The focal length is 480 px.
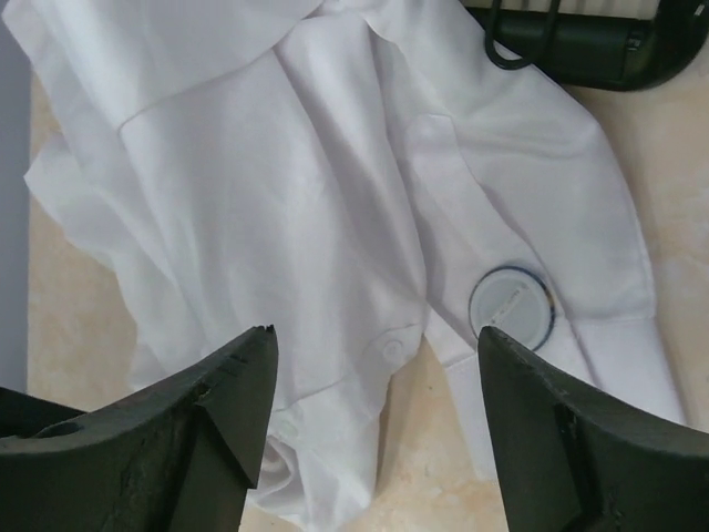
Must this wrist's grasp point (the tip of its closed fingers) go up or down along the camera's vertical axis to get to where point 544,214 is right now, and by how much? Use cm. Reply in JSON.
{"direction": "up", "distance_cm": 4.4}

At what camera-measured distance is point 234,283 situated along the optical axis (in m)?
0.229

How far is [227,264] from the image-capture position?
0.229 meters

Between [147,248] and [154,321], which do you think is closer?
[147,248]

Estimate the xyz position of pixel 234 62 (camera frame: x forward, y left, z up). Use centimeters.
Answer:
(23.8, 5.8, 9.9)

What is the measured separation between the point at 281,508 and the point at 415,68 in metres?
0.259

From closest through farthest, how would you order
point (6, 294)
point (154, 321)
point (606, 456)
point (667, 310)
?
1. point (606, 456)
2. point (667, 310)
3. point (154, 321)
4. point (6, 294)

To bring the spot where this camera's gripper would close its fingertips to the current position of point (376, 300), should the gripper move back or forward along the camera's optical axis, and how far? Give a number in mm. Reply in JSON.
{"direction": "forward", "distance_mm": 80}

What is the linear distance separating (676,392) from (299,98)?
8.68 inches

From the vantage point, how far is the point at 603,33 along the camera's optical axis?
0.585 ft

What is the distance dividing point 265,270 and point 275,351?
8.9 cm

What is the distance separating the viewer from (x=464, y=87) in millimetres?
205

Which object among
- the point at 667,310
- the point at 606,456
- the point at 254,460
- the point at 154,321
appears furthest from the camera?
the point at 154,321

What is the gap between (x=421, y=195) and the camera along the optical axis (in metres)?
0.242

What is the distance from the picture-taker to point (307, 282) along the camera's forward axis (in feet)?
0.751

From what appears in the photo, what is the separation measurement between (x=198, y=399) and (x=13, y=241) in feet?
2.102

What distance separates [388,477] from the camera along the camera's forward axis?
28.4 centimetres

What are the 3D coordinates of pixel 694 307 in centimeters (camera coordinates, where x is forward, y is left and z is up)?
(18.5, -13.8, -1.7)

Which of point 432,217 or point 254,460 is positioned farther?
point 432,217

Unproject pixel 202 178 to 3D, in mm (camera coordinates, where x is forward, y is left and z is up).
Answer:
(229, 71, 41)

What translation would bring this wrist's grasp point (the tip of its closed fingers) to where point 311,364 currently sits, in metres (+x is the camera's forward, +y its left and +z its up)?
(0.079, 0.026, -0.025)

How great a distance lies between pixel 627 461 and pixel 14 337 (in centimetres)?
73.8

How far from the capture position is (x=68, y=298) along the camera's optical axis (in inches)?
20.15

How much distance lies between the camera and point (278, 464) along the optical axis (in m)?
0.282

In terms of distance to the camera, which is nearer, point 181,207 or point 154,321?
point 181,207

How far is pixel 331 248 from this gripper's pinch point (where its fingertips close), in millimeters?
88

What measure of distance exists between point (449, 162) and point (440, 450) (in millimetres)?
155
